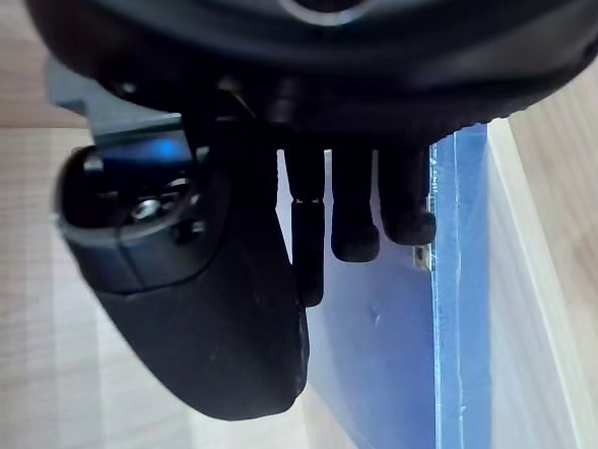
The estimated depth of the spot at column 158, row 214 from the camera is 4.6 cm.
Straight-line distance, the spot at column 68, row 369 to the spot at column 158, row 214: 36.0 cm.
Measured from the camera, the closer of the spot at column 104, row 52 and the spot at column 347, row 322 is the spot at column 104, row 52.
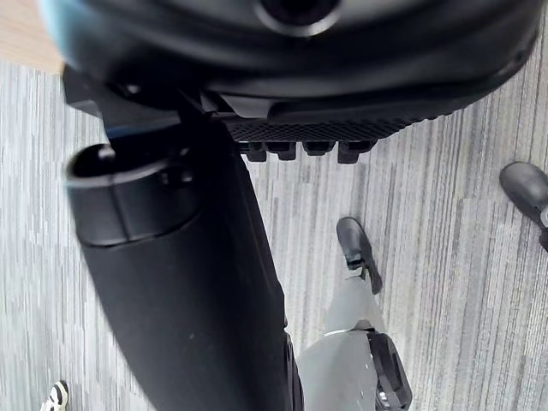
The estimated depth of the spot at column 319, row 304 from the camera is 71.1 cm.
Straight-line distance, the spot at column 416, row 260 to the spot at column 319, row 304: 27.6 cm.
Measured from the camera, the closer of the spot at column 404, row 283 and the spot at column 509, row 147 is the spot at column 509, row 147.
